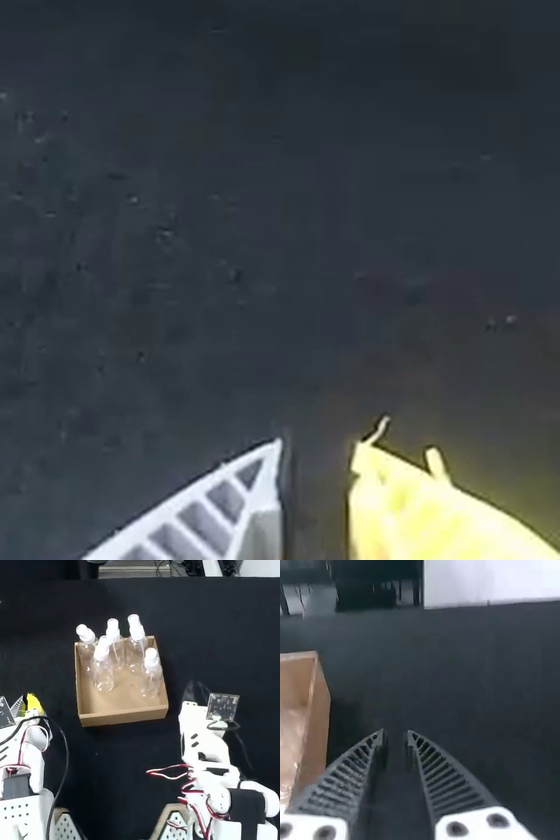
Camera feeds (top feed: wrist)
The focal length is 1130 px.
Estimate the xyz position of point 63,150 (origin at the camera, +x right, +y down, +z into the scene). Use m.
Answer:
(-0.050, -0.030, 0.273)

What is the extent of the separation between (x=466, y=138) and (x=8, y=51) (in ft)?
0.387

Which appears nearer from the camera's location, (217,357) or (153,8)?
(217,357)

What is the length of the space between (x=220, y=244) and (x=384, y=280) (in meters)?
0.038

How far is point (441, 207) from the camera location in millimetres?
278

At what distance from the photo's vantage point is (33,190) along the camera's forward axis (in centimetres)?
26.4

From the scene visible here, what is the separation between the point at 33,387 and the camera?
232mm

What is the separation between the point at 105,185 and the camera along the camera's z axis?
0.268 meters

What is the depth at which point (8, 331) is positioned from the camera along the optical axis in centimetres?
23.9

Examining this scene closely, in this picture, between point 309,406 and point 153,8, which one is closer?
point 309,406

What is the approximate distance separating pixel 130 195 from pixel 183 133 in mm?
25

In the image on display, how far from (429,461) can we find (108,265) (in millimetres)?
82

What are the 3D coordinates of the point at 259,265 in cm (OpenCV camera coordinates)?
(-0.4, -0.3, 25.8)

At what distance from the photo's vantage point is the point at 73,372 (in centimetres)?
23.5

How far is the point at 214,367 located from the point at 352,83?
100 millimetres

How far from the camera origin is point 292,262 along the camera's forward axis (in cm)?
26.0

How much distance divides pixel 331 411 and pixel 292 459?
0.015 m

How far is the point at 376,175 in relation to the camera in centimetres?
28.2

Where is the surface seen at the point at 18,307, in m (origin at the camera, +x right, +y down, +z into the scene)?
(-0.054, 0.006, 0.243)

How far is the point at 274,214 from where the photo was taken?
26.9 cm
